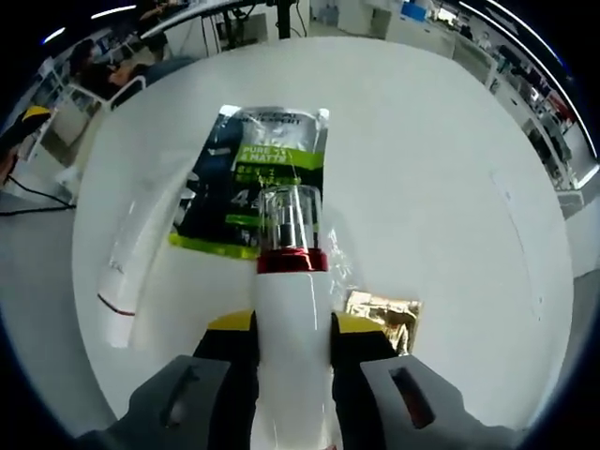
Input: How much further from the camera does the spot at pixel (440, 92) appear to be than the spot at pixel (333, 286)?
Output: roughly 10.3 centimetres
